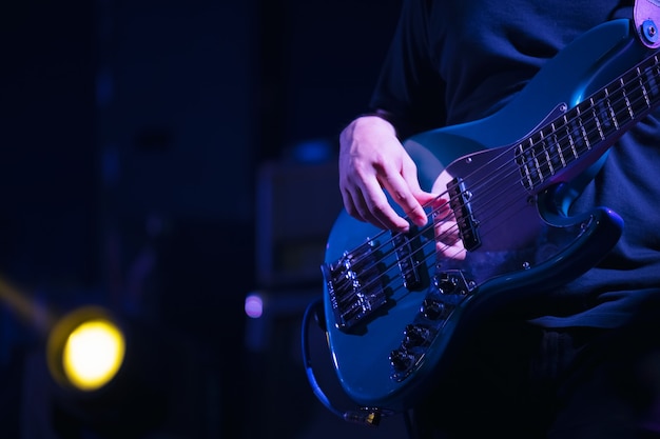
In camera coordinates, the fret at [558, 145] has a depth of 1.5 meters.
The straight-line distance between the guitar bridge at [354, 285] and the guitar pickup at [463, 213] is 0.2 meters.
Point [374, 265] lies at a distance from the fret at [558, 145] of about 0.3 meters.
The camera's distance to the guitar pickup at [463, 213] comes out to 1.6 meters.
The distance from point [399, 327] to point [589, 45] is 0.4 meters.
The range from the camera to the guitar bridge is 1.7 meters.
